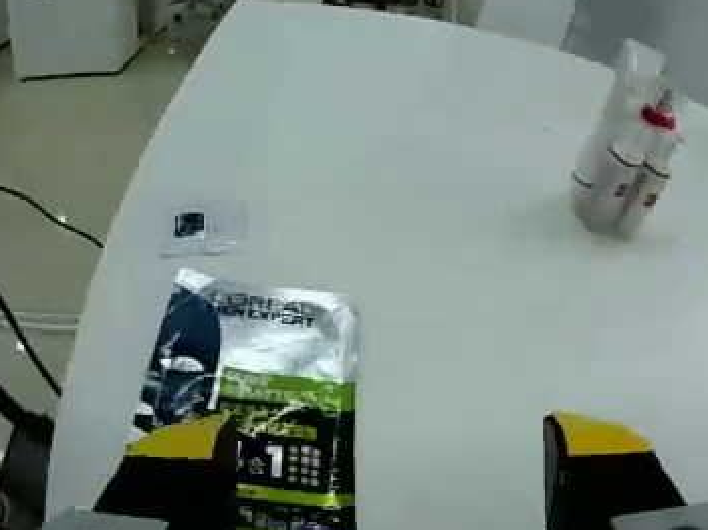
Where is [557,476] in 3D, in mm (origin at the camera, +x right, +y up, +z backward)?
(49, -54, -88)

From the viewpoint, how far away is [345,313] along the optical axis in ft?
0.871

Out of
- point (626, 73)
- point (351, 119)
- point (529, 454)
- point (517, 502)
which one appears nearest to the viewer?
point (517, 502)

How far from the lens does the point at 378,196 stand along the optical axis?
1.171 ft

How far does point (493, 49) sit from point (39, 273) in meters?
1.410

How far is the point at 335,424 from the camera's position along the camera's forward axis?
0.692ft

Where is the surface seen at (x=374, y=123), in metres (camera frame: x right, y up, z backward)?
(0.021, 0.155, -0.451)

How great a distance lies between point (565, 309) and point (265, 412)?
227mm

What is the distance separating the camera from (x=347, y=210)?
13.34 inches

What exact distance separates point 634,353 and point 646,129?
0.683ft

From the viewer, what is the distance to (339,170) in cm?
37.7

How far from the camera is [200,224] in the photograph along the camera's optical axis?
0.301 metres

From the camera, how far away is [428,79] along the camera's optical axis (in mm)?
589

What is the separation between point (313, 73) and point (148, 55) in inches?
94.89

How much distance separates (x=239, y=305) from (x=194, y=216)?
93mm

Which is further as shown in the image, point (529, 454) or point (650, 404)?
point (650, 404)

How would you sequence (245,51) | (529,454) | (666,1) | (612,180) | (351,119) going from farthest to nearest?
(666,1), (245,51), (351,119), (612,180), (529,454)

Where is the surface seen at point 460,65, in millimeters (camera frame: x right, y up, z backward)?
(184, 346, -669)

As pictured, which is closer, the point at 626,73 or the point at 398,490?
the point at 398,490

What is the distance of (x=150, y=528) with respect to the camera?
0.061 metres

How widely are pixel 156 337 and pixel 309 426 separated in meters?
0.103

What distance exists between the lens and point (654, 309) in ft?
1.007

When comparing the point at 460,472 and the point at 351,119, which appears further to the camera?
the point at 351,119
